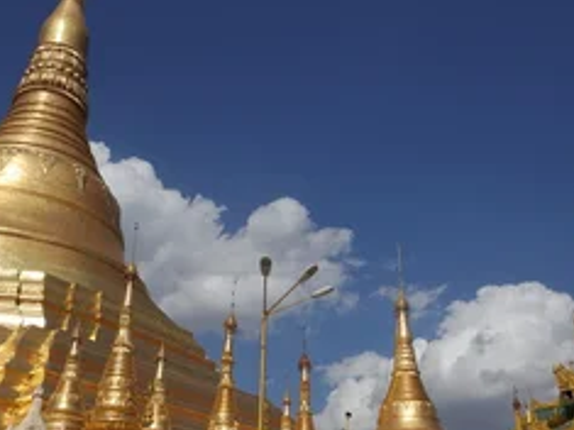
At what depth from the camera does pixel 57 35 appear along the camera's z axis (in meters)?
47.7

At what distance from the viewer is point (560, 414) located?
2534 centimetres

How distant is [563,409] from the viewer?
84.3ft

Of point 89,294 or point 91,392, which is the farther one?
point 89,294

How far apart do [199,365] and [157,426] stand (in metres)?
12.5

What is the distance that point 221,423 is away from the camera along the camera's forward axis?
20.6 metres

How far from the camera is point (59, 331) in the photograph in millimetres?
29352

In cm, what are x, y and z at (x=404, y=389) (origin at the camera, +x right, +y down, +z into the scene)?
(642, 967, 3720)

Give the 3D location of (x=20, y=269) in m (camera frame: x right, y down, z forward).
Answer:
(-12.48, 2.69, 32.46)

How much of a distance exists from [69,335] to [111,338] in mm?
2831

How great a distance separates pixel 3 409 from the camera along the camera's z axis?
81.3ft

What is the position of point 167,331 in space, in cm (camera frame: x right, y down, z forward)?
(-633, 625, 3625)

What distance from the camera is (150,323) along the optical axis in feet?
115

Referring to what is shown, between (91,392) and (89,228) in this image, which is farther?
(89,228)

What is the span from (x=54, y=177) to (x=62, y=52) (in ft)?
38.8

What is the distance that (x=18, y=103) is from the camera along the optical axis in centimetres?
4402

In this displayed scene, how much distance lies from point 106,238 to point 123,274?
2.36m

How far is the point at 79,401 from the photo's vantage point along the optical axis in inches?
913

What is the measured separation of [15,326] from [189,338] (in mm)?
10560

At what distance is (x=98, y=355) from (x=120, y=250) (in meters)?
11.3
